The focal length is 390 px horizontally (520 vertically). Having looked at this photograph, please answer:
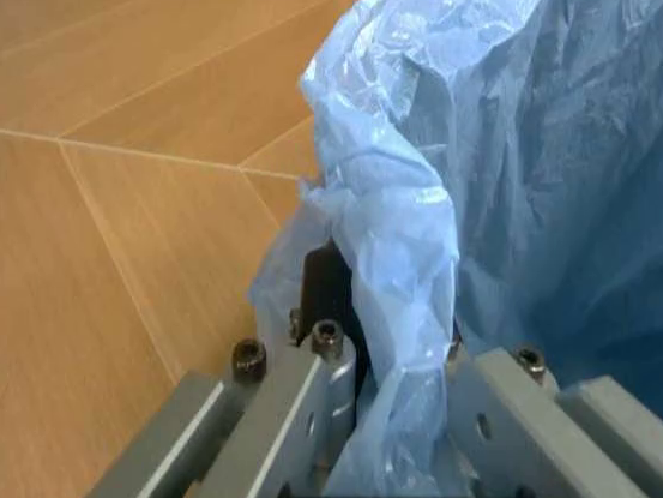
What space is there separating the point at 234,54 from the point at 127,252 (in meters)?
0.229

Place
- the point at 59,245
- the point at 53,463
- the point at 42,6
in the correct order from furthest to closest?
the point at 42,6 > the point at 59,245 > the point at 53,463

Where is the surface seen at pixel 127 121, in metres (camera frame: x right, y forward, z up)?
(-0.215, 0.404, 0.101)

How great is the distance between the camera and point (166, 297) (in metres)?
0.328

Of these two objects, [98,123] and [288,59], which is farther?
[288,59]

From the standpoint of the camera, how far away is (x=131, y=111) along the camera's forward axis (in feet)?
1.350

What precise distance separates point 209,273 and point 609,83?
0.297 m

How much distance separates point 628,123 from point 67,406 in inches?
14.41

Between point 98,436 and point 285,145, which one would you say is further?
point 285,145

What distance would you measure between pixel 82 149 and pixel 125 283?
134 millimetres

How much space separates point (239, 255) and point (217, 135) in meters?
0.118

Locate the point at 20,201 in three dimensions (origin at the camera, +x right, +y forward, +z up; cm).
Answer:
(-28.5, 35.0, 3.3)

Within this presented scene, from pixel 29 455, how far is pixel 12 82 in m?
0.314

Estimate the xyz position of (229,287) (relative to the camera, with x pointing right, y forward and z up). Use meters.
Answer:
(-0.089, 0.338, -0.025)

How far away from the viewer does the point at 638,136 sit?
174mm

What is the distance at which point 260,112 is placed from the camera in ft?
1.420

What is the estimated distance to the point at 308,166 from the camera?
0.409 m

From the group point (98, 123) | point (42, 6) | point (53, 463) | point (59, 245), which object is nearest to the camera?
point (53, 463)

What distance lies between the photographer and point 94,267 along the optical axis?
331mm

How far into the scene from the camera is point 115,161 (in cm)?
38.2

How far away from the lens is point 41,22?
18.07 inches

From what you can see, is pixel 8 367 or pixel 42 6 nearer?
pixel 8 367

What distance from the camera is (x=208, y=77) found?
447 mm
